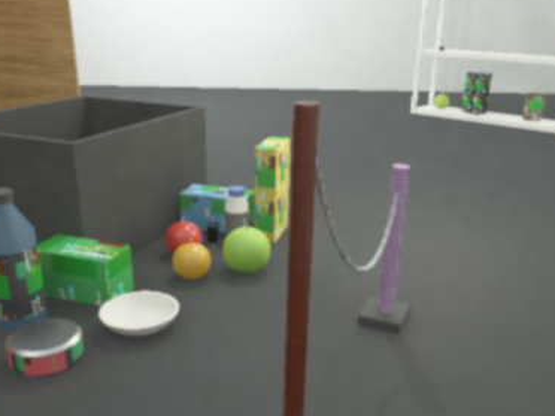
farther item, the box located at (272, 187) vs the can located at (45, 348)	box
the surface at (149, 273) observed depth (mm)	934
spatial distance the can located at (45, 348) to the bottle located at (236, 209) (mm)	464
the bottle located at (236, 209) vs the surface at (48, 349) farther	bottle located at (236, 209)
